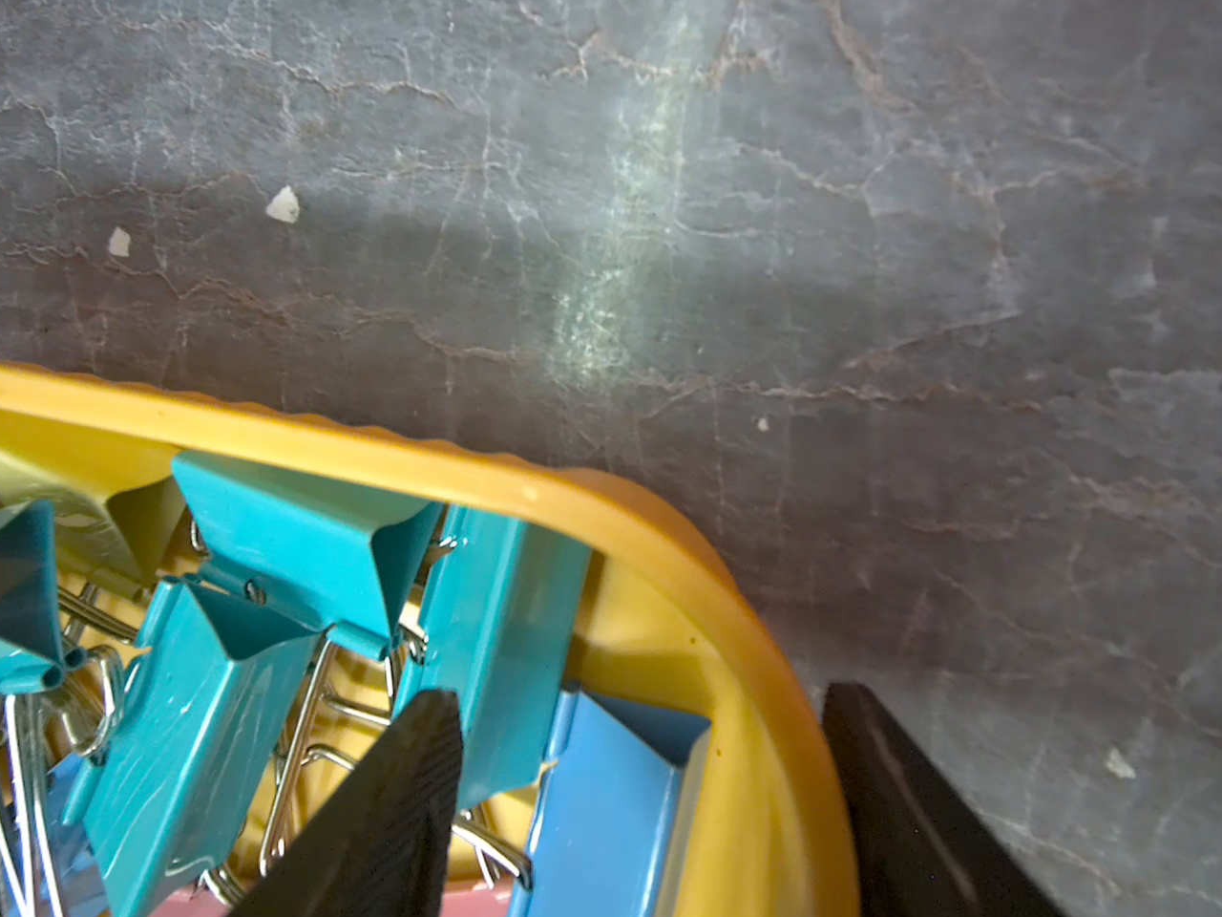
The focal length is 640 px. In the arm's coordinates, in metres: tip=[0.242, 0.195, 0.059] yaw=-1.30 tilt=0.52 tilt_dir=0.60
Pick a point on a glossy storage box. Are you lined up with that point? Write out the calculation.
Glossy storage box: pixel (672, 645)
Where the gripper would land: (673, 621)
Gap right in the image ~ 0.000 m
Gap up in the image ~ -0.005 m
Image right, in the arm's axes = (cos(yaw), sin(yaw)) = (cos(-1.30), sin(-1.30)) = (0.267, -0.964)
Image up, in the arm's axes = (-sin(yaw), cos(yaw)) = (0.964, 0.267)
Move = gap right * image right + gap up * image up = 0.000 * (0.267, -0.964) + (-0.005) * (0.964, 0.267) = (-0.005, -0.001) m
Target = tip + move = (0.242, 0.195) + (-0.005, -0.001) = (0.237, 0.194) m
Distance to move = sqrt((-0.005)**2 + (-0.001)**2) = 0.005 m
Lined up (within 0.02 m)? 0.005 < 0.02, so yes
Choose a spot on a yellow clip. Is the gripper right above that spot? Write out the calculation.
Yellow clip: pixel (99, 474)
Where the gripper would land: (673, 621)
Gap right in the image ~ -0.123 m
Gap up in the image ~ 0.028 m
Image right, in the arm's axes = (cos(yaw), sin(yaw)) = (cos(-1.30), sin(-1.30)) = (0.267, -0.964)
Image up, in the arm's axes = (-sin(yaw), cos(yaw)) = (0.964, 0.267)
Move = gap right * image right + gap up * image up = -0.123 * (0.267, -0.964) + 0.028 * (0.964, 0.267) = (-0.006, 0.126) m
Target = tip + move = (0.242, 0.195) + (-0.006, 0.126) = (0.236, 0.321) m
Distance to move = sqrt((-0.006)**2 + 0.126**2) = 0.126 m
Lined up (within 0.02 m)? 0.126 >= 0.02, so no
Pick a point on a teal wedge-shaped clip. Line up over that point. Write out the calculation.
Teal wedge-shaped clip: pixel (322, 545)
Where the gripper would land: (673, 621)
Gap right in the image ~ -0.067 m
Gap up in the image ~ 0.017 m
Image right, in the arm's axes = (cos(yaw), sin(yaw)) = (cos(-1.30), sin(-1.30)) = (0.267, -0.964)
Image up, in the arm's axes = (-sin(yaw), cos(yaw)) = (0.964, 0.267)
Move = gap right * image right + gap up * image up = -0.067 * (0.267, -0.964) + 0.017 * (0.964, 0.267) = (-0.002, 0.069) m
Target = tip + move = (0.242, 0.195) + (-0.002, 0.069) = (0.240, 0.264) m
Distance to move = sqrt((-0.002)**2 + 0.069**2) = 0.069 m
Lined up to begin with (within 0.02 m)? 0.069 >= 0.02, so no
